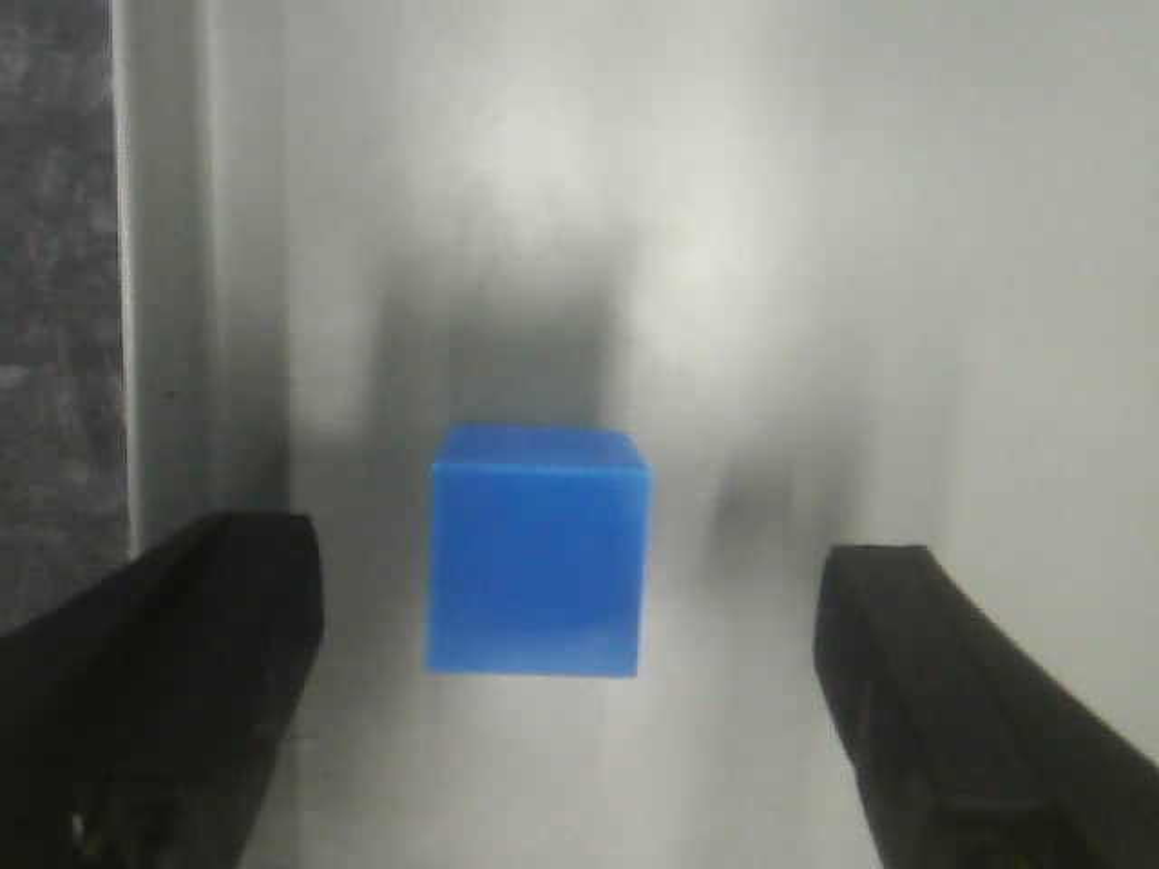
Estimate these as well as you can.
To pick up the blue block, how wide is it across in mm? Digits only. 33
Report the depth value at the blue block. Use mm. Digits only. 136
